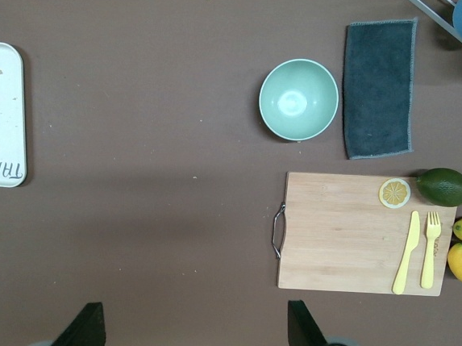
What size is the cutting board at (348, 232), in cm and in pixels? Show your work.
True span ≈ 32.6 cm
Edges: (284, 229), (450, 238)
Span in the image = sqrt((450 - 284)^2 + (238 - 229)^2) = 166 px
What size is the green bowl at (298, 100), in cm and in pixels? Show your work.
True span ≈ 13.5 cm
Edges: (269, 128), (328, 70)
Span in the image = sqrt((328 - 269)^2 + (128 - 70)^2) = 83 px
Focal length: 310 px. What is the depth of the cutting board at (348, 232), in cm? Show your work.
Distance from the camera = focal length * true span / span in the image = 310 * 32.6 / 166 = 60.9 cm
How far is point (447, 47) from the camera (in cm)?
55.2
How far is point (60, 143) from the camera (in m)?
0.596
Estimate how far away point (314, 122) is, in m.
0.554
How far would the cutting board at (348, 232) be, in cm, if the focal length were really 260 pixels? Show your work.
Distance from the camera = focal length * true span / span in the image = 260 * 32.6 / 166 = 51.1 cm
